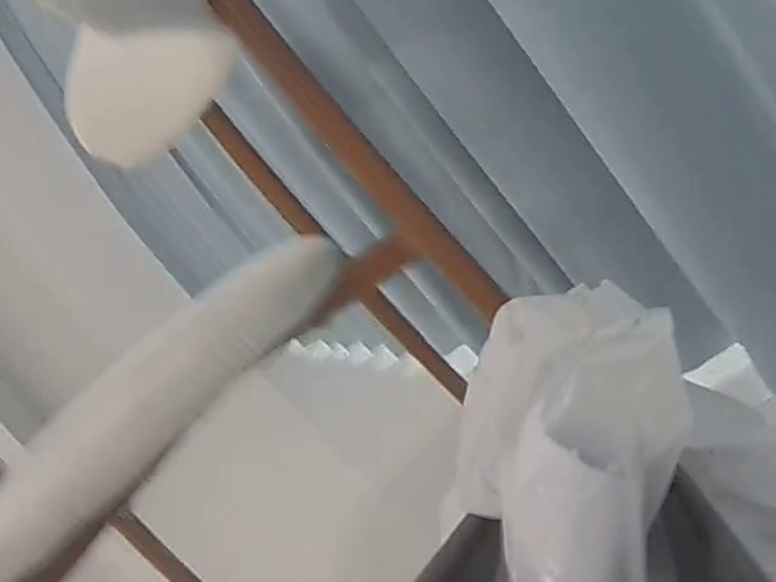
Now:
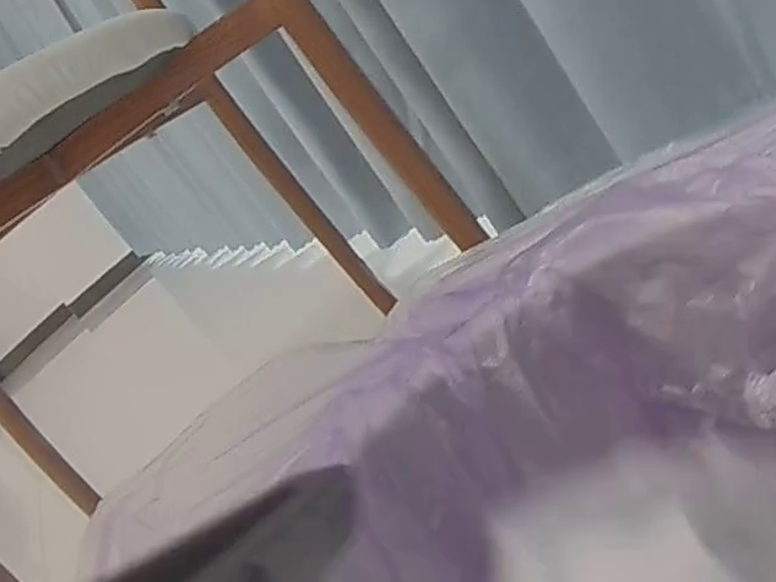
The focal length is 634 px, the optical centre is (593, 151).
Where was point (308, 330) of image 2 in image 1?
[429, 445]
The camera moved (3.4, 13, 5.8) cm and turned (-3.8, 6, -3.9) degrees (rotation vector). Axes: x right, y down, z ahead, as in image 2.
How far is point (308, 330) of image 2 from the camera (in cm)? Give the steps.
In image 1: (429, 445)
Lens distortion: too large to triangulate
Depth ≈ 93.5 cm
